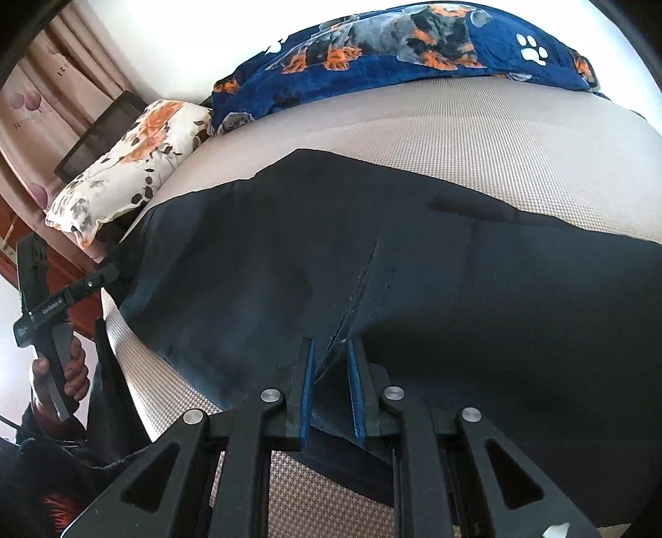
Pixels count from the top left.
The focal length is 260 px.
Estimate depth: pixel (432, 166). (in meters)
Answer:
0.188 m.
Estimate depth: pixel (485, 359). (in meters)
Answer:
0.096 m.
Estimate depth: pixel (233, 336). (in meters)
Answer:
0.161 m.
Estimate depth: pixel (281, 311). (in meters)
Answer:
0.156 m.
